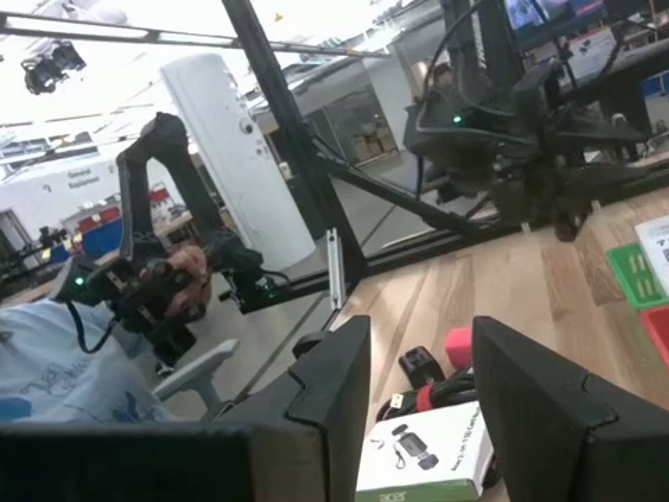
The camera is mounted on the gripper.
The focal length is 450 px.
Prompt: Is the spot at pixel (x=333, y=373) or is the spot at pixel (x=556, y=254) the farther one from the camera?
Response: the spot at pixel (x=556, y=254)

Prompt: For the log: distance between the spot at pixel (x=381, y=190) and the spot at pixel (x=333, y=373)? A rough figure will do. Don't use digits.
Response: twenty-nine inches

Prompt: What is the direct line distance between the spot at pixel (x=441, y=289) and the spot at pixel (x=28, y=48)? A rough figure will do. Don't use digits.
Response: one hundred seventy-four inches

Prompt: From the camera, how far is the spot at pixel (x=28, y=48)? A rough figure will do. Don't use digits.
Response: one hundred fifty-one inches

